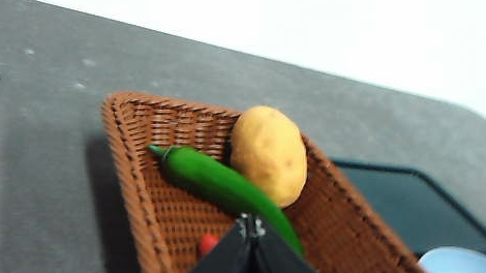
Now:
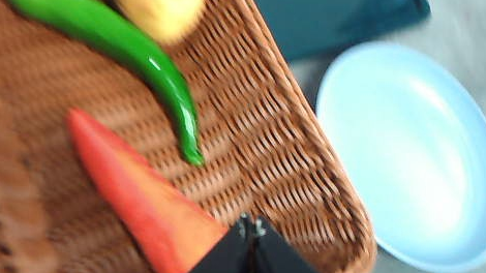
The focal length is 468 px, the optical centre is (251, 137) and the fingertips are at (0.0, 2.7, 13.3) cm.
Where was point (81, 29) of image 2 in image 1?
[216, 184]
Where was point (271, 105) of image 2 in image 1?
[371, 251]
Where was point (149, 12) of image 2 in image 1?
[267, 175]
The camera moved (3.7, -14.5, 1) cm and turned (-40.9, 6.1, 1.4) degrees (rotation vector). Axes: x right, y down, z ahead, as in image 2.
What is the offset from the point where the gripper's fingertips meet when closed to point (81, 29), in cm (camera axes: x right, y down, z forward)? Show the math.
Same point in image 1: (216, 184)
Lens distortion: small
Without the rotation = (216, 184) rotated by (40.9, -6.1, -1.4) degrees = (146, -194)
Shift in y = -194 - 29 = -223 px
Pixels from centre = -194 - 137 = -331 px
Depth = (focal length · move down - pixels from centre · move ahead) / shift = (468 · (-14.5) - (-331) · 1) / (-223) = (-6786 - (-331)) / (-223) = -6455 / (-223) = 28.9 cm
Right of the camera = (x - centre x) · depth / focal length = (81 - 251) · 28.9 / 468 = -10.5 cm
Down from the camera = (y - centre y) · depth / focal length = (29 - 137) · 28.9 / 468 = -6.7 cm
Offset = (right, down, depth) - fingertips = (-10.5, -6.7, 28.9) - (0.0, 2.7, 13.3) = (-10.5, -9.4, 15.6) cm
Is that point where the fingertips would close? no
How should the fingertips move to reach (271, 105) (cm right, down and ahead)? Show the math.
Same point in image 1: (371, 251)
Lens distortion: small
Without the rotation = (371, 251) rotated by (40.9, -6.1, -1.4) degrees = (324, -105)
Shift in y = -105 - 105 = -210 px
Pixels from centre = -105 - 137 = -242 px
Depth = (focal length · move down - pixels from centre · move ahead) / shift = (468 · (-14.5) - (-242) · 1) / (-210) = (-6786 - (-242)) / (-210) = -6544 / (-210) = 31.2 cm
Right of the camera = (x - centre x) · depth / focal length = (271 - 251) · 31.2 / 468 = 1.3 cm
Down from the camera = (y - centre y) · depth / focal length = (105 - 137) · 31.2 / 468 = -2.1 cm
Offset = (right, down, depth) - fingertips = (1.3, -2.1, 31.2) - (0.0, 2.7, 13.3) = (1.3, -4.8, 17.9) cm
Is that point where the fingertips would close? no
